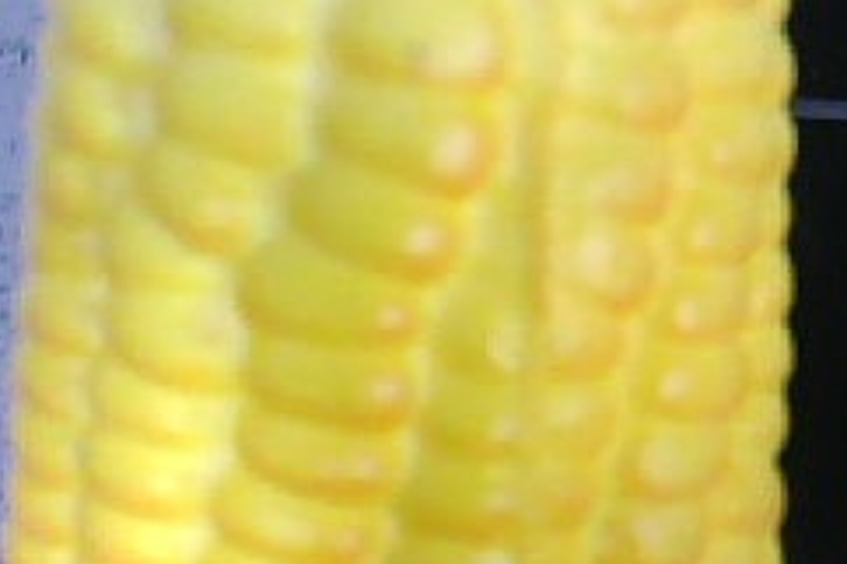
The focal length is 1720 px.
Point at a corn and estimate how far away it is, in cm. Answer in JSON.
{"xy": [404, 306], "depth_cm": 8.3}
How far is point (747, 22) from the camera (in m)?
0.09
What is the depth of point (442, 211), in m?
0.08
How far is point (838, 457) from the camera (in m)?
0.33
